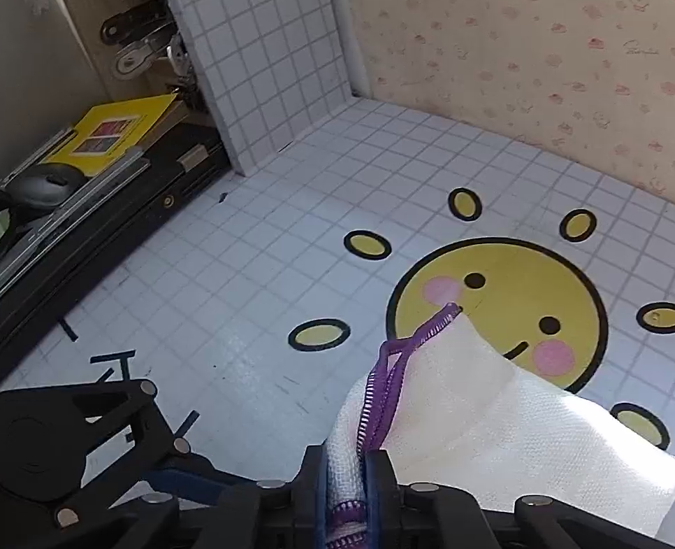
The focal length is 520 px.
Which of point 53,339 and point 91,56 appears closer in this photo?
point 53,339

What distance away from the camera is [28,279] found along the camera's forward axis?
0.319 metres

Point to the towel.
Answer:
[487, 419]

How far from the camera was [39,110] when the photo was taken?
437 mm

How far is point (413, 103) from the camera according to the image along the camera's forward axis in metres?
0.423

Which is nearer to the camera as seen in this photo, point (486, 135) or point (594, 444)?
point (594, 444)

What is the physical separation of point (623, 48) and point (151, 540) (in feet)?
1.085

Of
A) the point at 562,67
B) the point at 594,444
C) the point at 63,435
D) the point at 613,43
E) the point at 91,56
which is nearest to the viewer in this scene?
the point at 63,435

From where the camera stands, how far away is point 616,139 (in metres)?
0.308

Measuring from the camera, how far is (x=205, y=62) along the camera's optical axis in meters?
0.335

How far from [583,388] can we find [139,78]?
48.4cm

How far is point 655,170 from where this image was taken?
29.8 centimetres

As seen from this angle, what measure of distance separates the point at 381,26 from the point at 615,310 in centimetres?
28.0

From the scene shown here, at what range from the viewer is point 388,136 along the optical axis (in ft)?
1.316

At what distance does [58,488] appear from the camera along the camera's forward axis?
136mm

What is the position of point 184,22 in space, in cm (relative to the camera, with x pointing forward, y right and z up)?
(31.0, -10.1, 17.1)

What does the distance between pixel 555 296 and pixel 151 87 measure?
432mm

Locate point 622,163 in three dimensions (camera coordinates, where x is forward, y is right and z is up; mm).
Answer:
(315, 194, 81)
